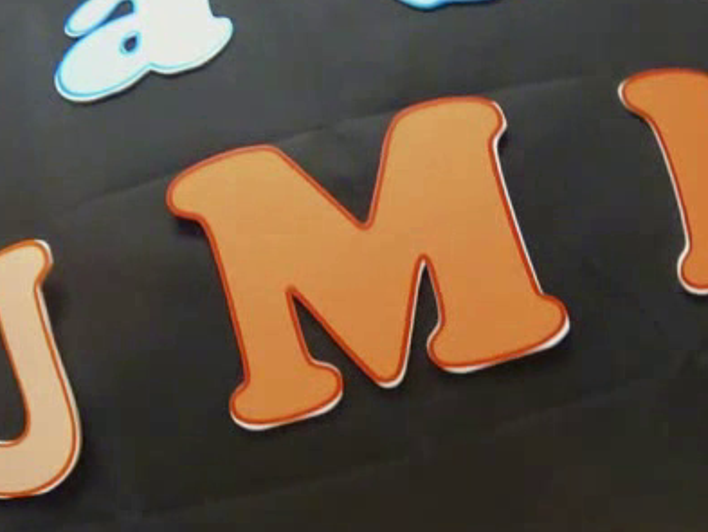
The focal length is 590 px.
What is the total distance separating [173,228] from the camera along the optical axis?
61.9 cm

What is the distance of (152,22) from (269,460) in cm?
62.6

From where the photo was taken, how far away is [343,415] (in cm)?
60.5

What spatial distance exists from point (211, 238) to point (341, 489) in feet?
1.141

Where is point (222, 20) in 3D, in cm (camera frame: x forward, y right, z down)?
(64.7, -15.9, -35.1)

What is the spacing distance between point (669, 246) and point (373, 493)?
48.8 centimetres

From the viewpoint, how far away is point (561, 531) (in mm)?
608

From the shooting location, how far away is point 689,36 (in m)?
0.658

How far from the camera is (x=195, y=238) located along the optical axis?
618 mm

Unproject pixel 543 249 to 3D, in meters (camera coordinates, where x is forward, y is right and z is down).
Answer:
(0.625, 0.212, -0.025)

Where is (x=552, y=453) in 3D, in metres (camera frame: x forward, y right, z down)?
(0.612, 0.234, 0.242)

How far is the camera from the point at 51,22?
652 mm

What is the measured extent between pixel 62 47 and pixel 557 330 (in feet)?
2.424

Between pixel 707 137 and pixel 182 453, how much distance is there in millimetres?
788

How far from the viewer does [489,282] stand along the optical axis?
0.619 m

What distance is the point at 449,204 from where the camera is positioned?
62.4 centimetres

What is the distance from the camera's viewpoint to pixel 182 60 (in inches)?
25.26

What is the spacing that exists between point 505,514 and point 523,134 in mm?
507
